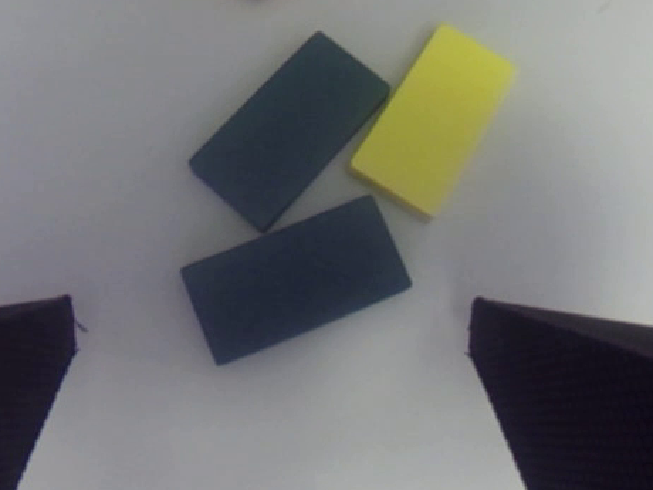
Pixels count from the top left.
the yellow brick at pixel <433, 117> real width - 2.1 cm
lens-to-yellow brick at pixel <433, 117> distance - 13.7 cm
